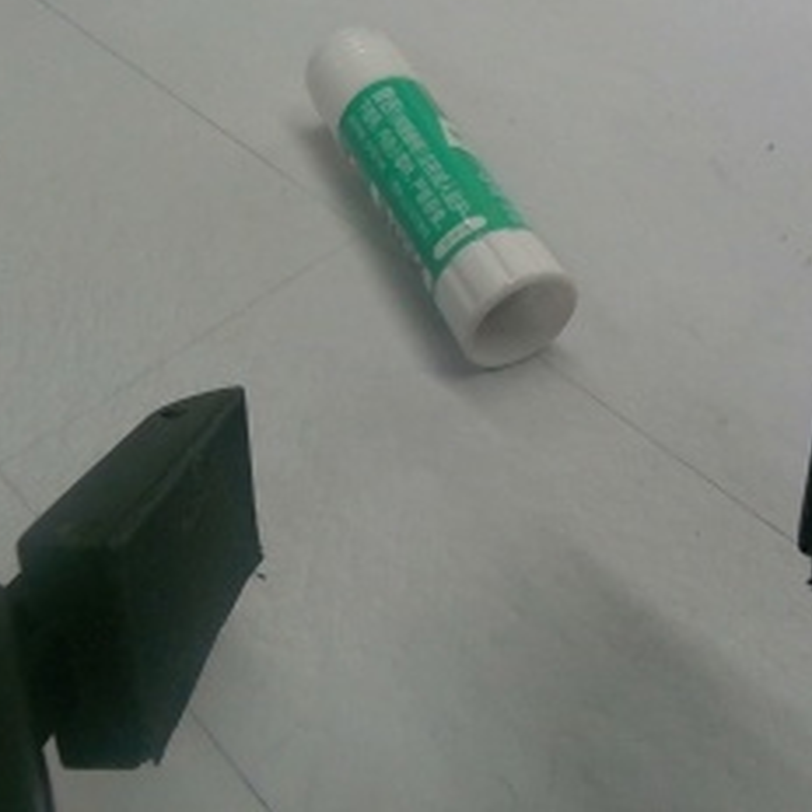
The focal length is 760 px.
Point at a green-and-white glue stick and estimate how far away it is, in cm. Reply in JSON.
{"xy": [439, 183], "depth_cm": 15.7}
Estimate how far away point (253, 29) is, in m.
0.235
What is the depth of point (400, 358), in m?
0.163
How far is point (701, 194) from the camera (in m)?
0.200
